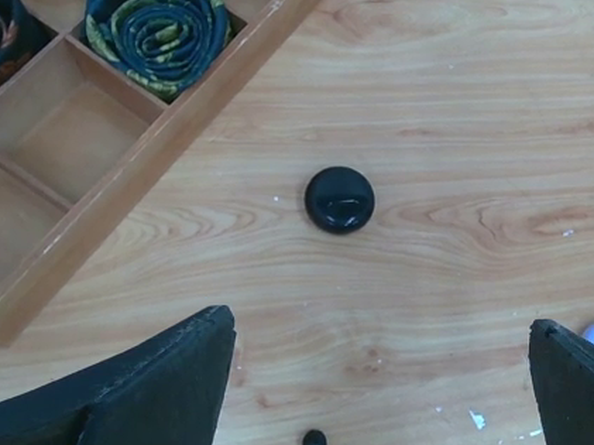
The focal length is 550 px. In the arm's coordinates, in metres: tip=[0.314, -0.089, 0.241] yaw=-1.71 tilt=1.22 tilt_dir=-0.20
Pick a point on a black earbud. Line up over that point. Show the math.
Black earbud: pixel (315, 442)
Where the gripper would land: (323, 397)
Gap right in the picture ≈ -0.004 m
Gap up in the picture ≈ -0.028 m
Picture right, in the arm's axes = (cos(yaw), sin(yaw)) = (cos(-1.71), sin(-1.71)) = (-0.139, -0.990)
Picture up, in the arm's axes = (-sin(yaw), cos(yaw)) = (0.990, -0.139)
Move = gap right × picture right + gap up × picture up = -0.004 × (-0.139, -0.990) + (-0.028) × (0.990, -0.139) = (-0.027, 0.008) m
New position = tip + move = (0.314, -0.089) + (-0.027, 0.008) = (0.287, -0.081) m
Length of the move = √((-0.027)² + 0.008²) = 0.028 m
Lined up already (within 0.02 m)? 0.028 ≥ 0.02, so no
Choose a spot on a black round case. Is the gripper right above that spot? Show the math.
Black round case: pixel (339, 199)
Where the gripper would land: (323, 397)
Gap right in the picture ≈ 0.002 m
Gap up in the picture ≈ 0.131 m
Picture right, in the arm's axes = (cos(yaw), sin(yaw)) = (cos(-1.71), sin(-1.71)) = (-0.139, -0.990)
Picture up, in the arm's axes = (-sin(yaw), cos(yaw)) = (0.990, -0.139)
Move = gap right × picture right + gap up × picture up = 0.002 × (-0.139, -0.990) + 0.131 × (0.990, -0.139) = (0.129, -0.020) m
New position = tip + move = (0.314, -0.089) + (0.129, -0.020) = (0.443, -0.109) m
Length of the move = √(0.129² + (-0.020)²) = 0.131 m
Lined up (within 0.02 m)? 0.131 ≥ 0.02, so no
